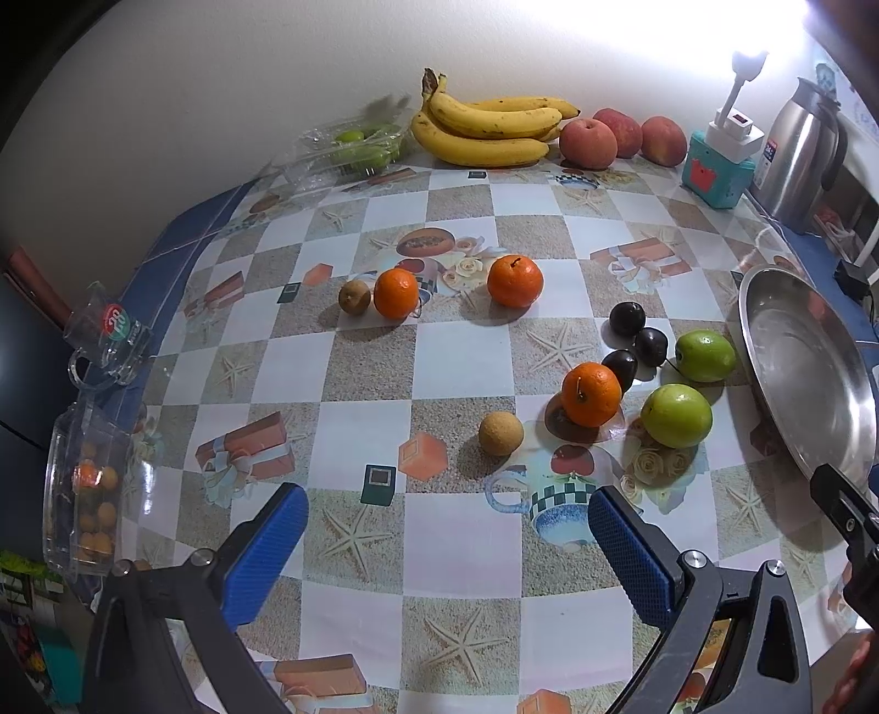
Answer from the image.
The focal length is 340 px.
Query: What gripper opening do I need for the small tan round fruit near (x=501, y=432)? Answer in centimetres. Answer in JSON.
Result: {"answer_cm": 2.5}
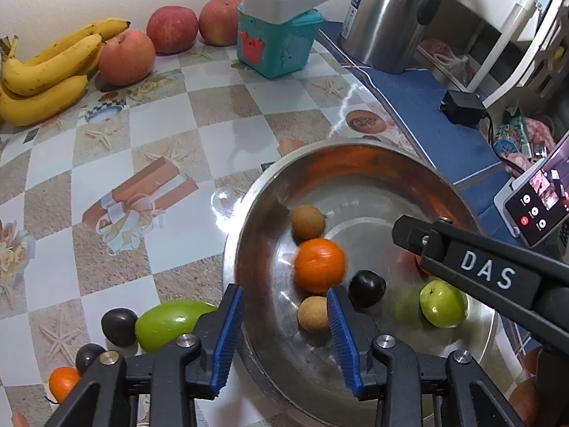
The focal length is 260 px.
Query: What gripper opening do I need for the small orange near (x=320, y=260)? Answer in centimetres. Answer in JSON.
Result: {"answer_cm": 3.3}
